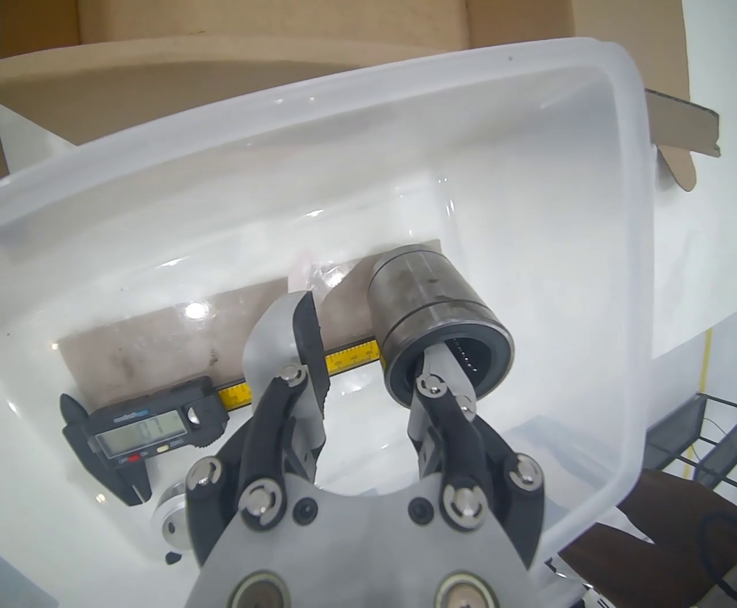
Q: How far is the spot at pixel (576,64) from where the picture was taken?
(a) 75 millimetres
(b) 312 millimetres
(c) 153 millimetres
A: (a)
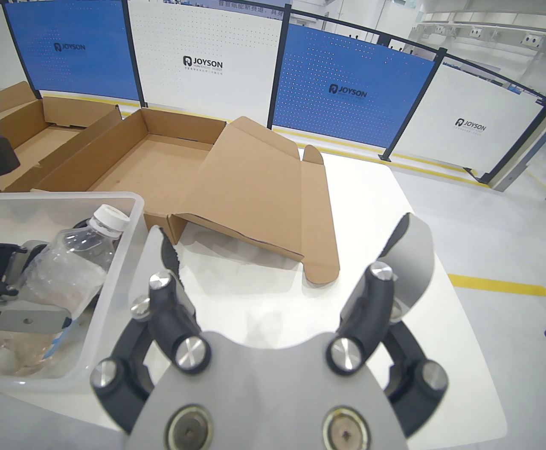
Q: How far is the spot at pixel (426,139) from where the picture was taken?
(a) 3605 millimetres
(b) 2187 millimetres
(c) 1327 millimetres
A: (b)
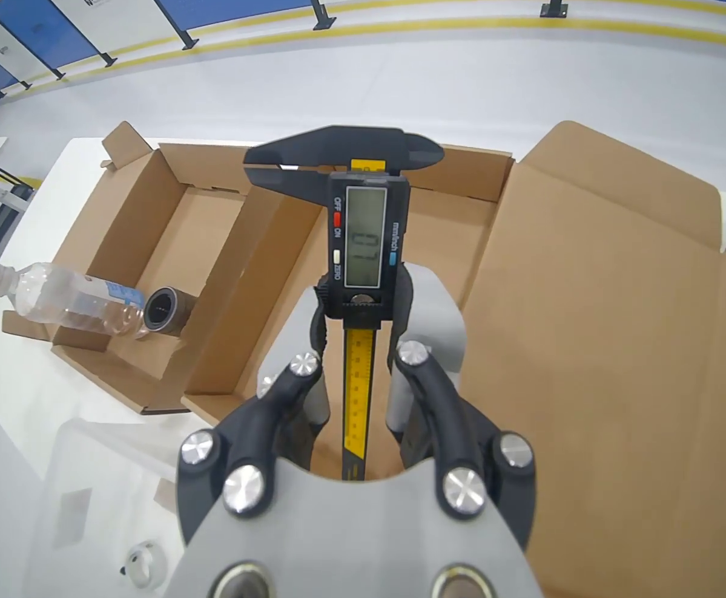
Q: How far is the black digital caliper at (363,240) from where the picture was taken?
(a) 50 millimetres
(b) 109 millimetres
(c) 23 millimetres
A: (b)
